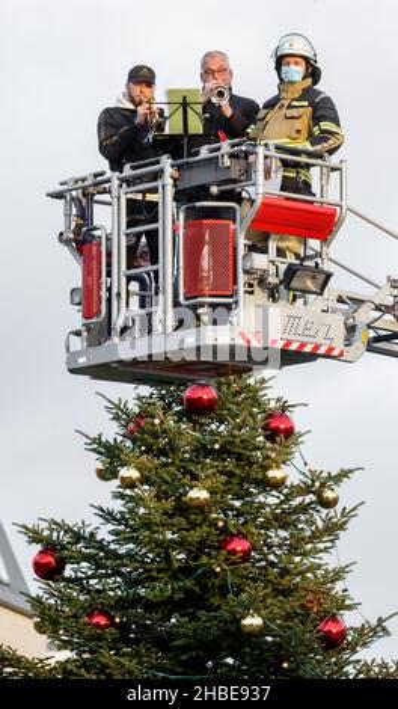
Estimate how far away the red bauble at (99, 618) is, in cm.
2648.4
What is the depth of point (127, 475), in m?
25.297
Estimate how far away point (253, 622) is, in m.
25.312
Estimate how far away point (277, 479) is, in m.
25.672
